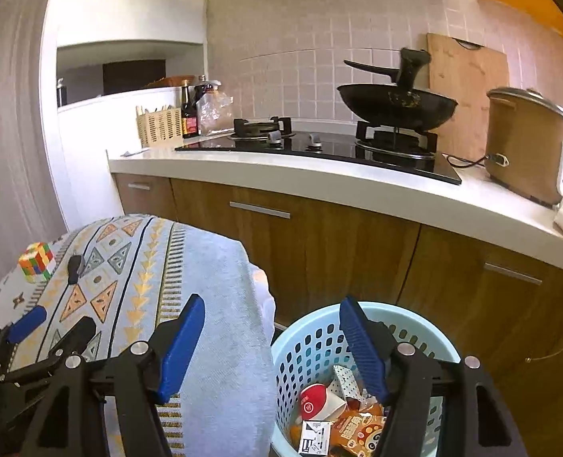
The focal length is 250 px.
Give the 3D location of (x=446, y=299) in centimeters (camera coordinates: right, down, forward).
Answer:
(30.1, 12.3, 35.9)

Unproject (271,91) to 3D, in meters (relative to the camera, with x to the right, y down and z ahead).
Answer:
(-0.041, -0.591, 0.944)

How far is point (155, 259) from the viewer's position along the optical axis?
353mm

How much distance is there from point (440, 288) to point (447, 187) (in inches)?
6.88

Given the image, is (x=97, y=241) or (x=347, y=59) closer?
(x=97, y=241)

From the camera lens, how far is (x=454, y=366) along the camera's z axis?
0.208 ft

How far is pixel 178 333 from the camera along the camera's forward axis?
0.275 ft

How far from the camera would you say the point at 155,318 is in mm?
253

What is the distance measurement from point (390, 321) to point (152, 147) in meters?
0.949

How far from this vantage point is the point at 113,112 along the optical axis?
2.283 feet

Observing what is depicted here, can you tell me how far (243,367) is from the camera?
212 millimetres

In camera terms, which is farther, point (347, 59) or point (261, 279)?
point (347, 59)

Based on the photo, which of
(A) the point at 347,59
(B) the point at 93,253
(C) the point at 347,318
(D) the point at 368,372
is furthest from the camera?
(A) the point at 347,59

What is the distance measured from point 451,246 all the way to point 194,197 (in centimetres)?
55.8

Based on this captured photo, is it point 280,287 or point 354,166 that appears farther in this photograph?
point 280,287

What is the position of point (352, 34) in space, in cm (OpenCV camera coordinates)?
(26.7, -72.4, 67.5)

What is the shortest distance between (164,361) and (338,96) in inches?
38.24

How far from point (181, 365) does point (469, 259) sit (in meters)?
0.416

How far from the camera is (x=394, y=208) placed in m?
0.341

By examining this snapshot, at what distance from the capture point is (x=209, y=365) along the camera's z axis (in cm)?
21.1

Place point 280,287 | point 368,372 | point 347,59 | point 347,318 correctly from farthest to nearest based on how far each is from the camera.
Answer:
point 347,59 > point 280,287 > point 347,318 > point 368,372

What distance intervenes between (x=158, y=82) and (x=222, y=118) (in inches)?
15.58

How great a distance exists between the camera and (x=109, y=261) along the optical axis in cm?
34.8
